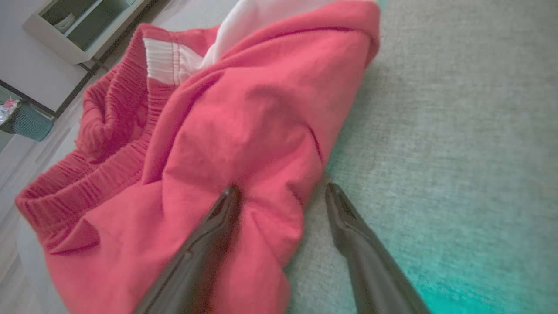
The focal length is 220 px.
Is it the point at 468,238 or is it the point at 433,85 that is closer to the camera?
the point at 468,238

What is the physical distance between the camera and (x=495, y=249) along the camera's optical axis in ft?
0.209

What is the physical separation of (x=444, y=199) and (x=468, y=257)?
0.065ft

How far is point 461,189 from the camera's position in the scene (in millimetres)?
74

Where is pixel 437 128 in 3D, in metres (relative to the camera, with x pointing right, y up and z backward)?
(0.064, 0.018, -0.085)

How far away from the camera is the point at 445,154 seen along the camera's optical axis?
80 millimetres

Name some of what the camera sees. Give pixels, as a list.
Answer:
- red cloth (244,144)

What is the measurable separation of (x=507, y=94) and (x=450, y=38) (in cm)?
4.1

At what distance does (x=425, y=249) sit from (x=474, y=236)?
0.015 meters

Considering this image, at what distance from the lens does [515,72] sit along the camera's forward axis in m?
0.080

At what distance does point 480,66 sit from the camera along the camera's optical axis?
0.088 meters

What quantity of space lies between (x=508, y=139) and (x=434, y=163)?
25 millimetres

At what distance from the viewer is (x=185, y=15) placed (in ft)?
1.152

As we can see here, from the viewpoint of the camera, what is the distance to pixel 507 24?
0.090 metres

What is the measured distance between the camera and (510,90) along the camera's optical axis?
7.9 centimetres

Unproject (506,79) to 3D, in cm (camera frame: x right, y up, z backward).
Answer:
(9.1, 3.8, -8.1)

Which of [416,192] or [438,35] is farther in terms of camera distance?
[438,35]
